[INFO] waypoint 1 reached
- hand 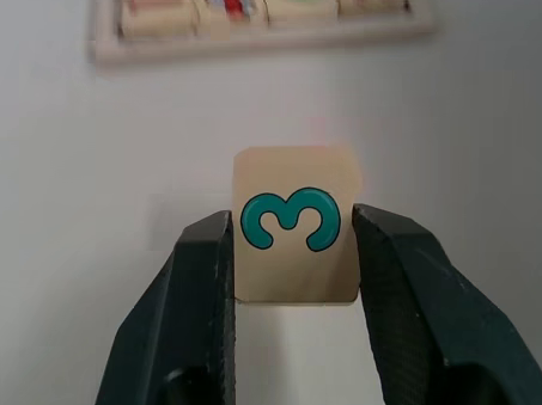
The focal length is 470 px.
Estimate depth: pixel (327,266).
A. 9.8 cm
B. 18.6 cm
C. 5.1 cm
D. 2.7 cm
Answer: A
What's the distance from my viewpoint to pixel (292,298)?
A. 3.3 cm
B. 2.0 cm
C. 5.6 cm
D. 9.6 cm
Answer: D
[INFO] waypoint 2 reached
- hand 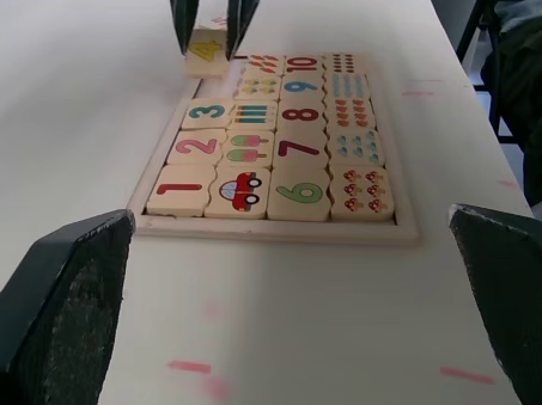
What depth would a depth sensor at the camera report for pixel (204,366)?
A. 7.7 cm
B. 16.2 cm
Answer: B
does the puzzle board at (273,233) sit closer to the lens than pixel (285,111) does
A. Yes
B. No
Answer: A
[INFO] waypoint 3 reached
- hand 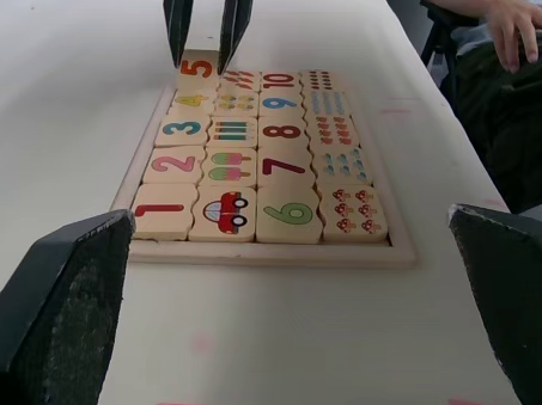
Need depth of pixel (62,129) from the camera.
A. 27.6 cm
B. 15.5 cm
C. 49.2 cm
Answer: A
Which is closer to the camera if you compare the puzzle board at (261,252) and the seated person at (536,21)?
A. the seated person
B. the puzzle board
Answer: B
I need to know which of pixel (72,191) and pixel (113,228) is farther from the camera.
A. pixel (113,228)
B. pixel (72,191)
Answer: B
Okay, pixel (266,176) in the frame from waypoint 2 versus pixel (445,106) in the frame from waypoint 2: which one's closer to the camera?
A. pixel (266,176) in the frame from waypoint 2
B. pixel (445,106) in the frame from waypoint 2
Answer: A
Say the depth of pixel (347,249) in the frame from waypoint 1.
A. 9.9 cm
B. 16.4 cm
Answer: A
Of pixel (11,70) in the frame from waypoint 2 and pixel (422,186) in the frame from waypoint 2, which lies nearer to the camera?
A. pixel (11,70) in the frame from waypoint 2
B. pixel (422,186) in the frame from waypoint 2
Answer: B
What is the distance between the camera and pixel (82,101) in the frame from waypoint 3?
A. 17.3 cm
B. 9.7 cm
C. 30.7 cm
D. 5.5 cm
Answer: C
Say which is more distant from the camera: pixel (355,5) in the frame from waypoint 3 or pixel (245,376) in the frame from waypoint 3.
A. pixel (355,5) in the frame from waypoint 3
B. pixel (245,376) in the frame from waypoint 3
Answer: A
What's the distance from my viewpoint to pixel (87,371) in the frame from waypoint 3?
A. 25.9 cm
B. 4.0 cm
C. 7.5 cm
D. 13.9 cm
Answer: C
